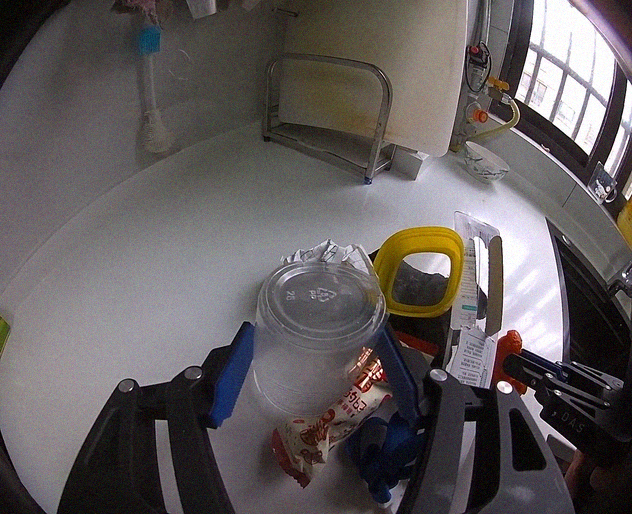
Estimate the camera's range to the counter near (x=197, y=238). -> 23.0 centimeters
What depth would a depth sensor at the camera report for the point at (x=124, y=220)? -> 23.7 centimeters
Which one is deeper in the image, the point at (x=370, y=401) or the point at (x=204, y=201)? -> the point at (x=204, y=201)
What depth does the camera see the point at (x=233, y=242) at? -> 23.0 centimeters
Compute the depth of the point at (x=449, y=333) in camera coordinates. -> 13.4 centimeters
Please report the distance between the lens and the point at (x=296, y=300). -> 9.1 centimeters
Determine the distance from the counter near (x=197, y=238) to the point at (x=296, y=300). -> 18.6 centimeters
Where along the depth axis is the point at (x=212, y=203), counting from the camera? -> 26.8 centimeters
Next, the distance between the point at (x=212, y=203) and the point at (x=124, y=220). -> 12.7 centimeters
